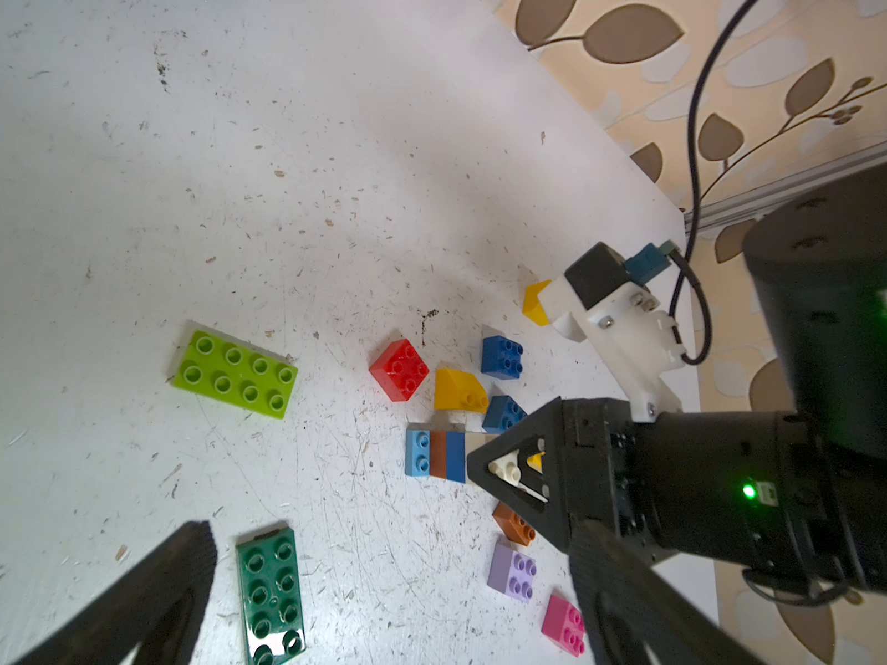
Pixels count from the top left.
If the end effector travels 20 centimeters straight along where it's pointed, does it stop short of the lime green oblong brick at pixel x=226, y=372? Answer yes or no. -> No.
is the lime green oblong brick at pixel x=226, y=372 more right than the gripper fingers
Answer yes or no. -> No.
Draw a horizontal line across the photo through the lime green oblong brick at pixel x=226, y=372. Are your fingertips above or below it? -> Below.
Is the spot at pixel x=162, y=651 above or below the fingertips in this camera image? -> Below.
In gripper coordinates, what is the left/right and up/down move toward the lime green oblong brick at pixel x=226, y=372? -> 9.5 centimeters to the left, 2.7 centimeters down.
